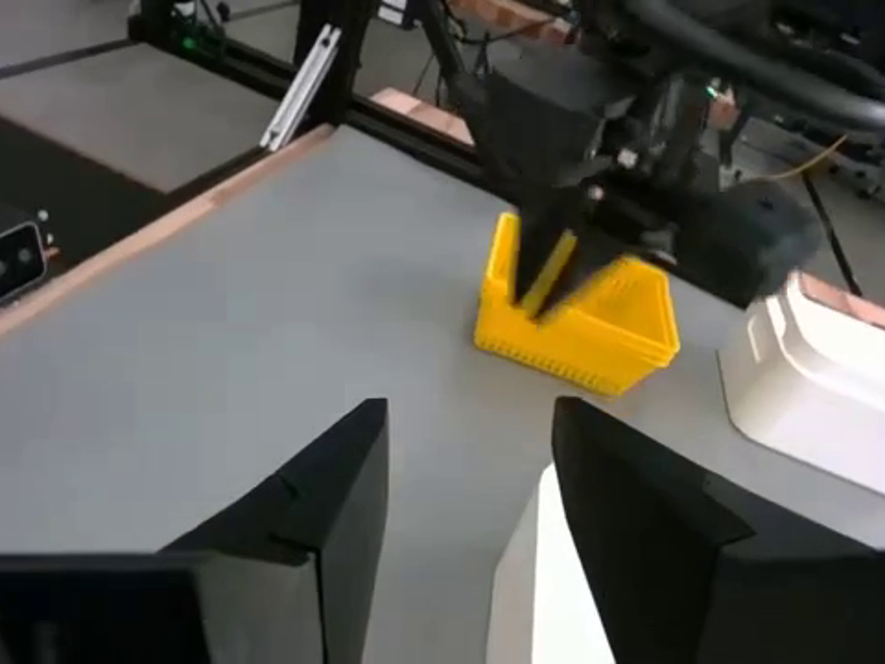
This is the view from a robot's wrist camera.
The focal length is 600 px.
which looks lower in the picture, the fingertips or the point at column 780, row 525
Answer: the point at column 780, row 525
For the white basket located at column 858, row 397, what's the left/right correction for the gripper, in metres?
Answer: right 0.303 m
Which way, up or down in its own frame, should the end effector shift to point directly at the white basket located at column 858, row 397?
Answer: down
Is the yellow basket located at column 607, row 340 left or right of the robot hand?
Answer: right
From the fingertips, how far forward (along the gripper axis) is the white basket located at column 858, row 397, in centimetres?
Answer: 29.7 cm
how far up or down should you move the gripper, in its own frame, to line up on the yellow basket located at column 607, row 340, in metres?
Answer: down 0.105 m
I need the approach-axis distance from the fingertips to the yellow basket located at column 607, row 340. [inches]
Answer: 12.1 in
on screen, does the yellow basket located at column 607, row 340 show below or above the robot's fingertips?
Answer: above
